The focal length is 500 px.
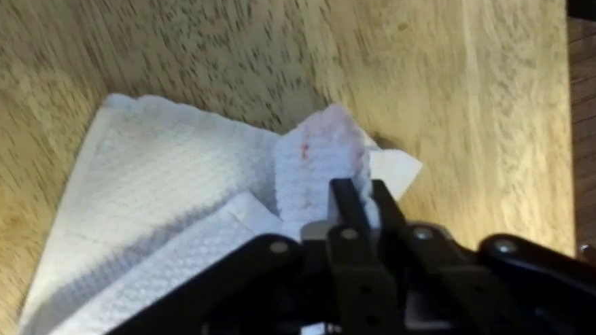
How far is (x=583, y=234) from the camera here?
1.515m

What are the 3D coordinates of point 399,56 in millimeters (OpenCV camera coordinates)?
(44, -48, 216)

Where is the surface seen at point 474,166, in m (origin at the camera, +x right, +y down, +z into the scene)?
(0.085, 0.000, 0.247)

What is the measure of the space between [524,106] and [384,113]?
0.224 feet

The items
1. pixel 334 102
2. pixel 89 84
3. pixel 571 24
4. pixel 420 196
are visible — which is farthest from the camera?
pixel 571 24

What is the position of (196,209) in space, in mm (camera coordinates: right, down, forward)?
(-47, 19, 225)

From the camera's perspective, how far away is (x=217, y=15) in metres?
0.195

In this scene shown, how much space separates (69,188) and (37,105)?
3.8 centimetres

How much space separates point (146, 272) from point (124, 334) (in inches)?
5.51

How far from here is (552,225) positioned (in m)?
0.272

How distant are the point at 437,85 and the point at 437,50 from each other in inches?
0.63

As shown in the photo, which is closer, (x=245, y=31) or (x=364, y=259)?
(x=364, y=259)

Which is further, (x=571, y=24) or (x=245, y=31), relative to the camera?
(x=571, y=24)

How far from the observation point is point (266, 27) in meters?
0.200

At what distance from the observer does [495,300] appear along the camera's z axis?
0.097m

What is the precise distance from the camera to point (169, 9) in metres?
0.190

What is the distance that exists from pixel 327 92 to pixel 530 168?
0.372 ft

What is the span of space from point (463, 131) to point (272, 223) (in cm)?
9.9

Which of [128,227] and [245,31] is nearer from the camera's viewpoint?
[245,31]

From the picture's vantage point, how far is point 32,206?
0.212m

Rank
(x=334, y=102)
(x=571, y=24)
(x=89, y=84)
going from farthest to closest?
(x=571, y=24)
(x=334, y=102)
(x=89, y=84)

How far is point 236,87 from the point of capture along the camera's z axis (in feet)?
0.683

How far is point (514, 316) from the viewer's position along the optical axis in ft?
0.305
